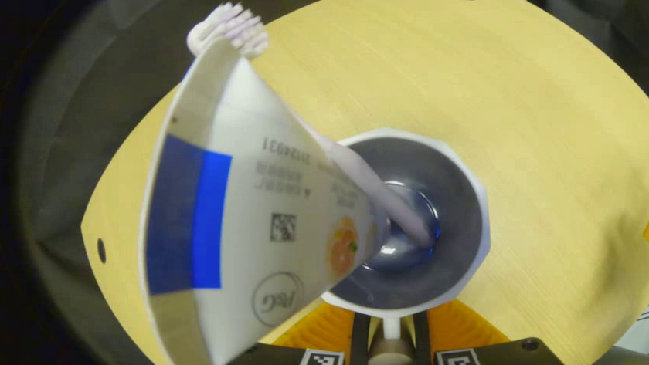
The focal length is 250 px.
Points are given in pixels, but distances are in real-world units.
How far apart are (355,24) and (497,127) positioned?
9.39 inches

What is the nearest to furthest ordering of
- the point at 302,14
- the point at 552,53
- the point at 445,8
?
the point at 552,53, the point at 445,8, the point at 302,14

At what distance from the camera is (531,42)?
0.583ft

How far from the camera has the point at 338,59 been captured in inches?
9.86

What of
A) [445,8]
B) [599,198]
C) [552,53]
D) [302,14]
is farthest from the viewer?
[302,14]

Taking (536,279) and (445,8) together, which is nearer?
(536,279)

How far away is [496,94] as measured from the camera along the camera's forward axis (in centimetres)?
18.3

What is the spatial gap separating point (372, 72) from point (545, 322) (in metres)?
0.351

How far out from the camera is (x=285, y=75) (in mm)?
267

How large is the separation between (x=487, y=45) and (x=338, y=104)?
0.196 meters

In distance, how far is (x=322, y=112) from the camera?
0.236 m

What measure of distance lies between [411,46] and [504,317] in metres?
0.340

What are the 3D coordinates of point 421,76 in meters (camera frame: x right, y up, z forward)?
(0.092, 0.125, 0.213)

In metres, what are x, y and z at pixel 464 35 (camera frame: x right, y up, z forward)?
(0.153, 0.207, 0.208)

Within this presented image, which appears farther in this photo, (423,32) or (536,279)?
(423,32)

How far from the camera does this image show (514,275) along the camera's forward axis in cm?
14.8

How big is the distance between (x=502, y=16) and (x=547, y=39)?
7.6cm

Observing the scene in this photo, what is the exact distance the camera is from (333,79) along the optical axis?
243mm

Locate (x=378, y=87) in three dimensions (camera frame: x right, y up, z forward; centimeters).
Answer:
(5.0, 10.8, 22.4)

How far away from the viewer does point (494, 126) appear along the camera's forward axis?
17.7cm

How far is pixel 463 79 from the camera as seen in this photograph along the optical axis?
198 mm

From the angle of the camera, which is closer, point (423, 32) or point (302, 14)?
point (423, 32)

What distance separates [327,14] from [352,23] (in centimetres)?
6.0
